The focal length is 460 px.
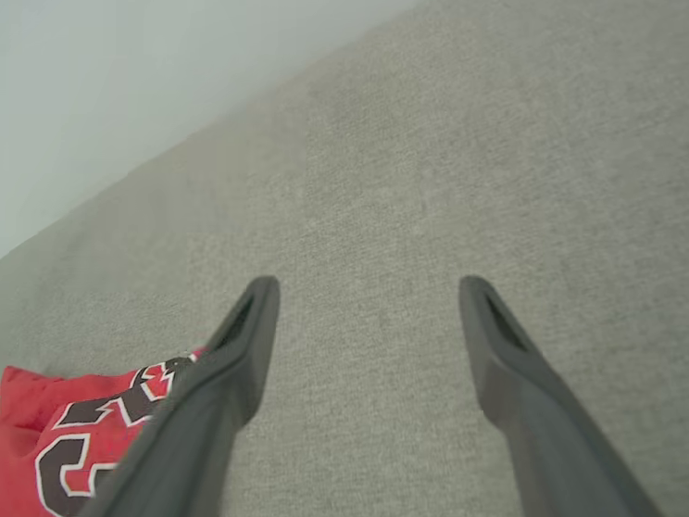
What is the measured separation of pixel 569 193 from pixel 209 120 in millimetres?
605

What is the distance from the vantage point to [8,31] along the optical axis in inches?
23.05

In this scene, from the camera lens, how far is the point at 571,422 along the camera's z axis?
6.9cm

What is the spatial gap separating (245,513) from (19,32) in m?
0.670

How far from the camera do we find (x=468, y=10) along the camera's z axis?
31.9cm

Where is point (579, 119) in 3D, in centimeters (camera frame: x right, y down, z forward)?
(11.3, -6.7, 21.2)

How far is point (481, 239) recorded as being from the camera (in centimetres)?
20.7

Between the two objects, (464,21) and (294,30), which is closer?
(464,21)

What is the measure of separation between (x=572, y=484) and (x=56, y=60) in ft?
2.492

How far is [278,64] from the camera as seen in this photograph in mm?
617

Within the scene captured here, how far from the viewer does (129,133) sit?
71.8 cm

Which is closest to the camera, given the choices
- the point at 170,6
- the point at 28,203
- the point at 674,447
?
the point at 674,447

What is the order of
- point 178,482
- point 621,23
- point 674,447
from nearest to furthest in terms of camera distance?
point 178,482 < point 674,447 < point 621,23

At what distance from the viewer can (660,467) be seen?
0.137 m

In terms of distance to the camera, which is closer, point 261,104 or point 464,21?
point 464,21

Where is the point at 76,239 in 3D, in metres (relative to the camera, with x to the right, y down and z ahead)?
(-0.283, -0.020, 0.487)

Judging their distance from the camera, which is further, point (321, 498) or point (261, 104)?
point (261, 104)

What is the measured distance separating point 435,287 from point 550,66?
0.464ft

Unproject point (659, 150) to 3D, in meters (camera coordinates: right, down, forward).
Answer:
(0.133, -0.046, 0.184)

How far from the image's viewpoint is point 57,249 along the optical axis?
0.506m

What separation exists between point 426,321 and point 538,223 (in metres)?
0.066

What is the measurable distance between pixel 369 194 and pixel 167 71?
0.499m

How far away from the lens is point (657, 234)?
16.8cm
